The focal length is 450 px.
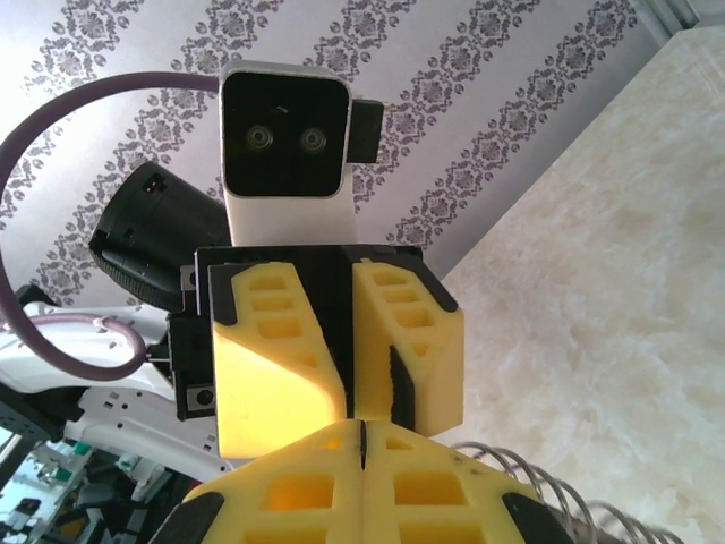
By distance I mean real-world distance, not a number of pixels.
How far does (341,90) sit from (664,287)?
385 millimetres

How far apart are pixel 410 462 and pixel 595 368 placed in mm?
401

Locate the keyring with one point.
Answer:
(566, 499)

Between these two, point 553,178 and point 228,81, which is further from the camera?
point 553,178

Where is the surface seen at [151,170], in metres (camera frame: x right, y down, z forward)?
(-0.108, -0.054, 0.226)

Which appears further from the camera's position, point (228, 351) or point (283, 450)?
point (228, 351)

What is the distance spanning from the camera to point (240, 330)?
0.11 m

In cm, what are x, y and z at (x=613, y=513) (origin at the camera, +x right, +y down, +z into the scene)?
(17.9, 16.9, 31.4)

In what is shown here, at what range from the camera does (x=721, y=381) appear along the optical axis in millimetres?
323

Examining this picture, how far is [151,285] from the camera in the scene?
239 mm

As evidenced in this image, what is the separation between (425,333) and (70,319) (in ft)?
1.08

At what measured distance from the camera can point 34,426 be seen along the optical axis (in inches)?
15.35

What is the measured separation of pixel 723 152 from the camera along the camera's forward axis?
17.31 inches

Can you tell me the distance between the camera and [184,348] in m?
0.16

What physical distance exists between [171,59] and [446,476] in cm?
68.7

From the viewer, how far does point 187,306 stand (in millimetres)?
166

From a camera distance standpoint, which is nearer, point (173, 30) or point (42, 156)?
point (173, 30)

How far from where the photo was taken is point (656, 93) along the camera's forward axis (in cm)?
57.4
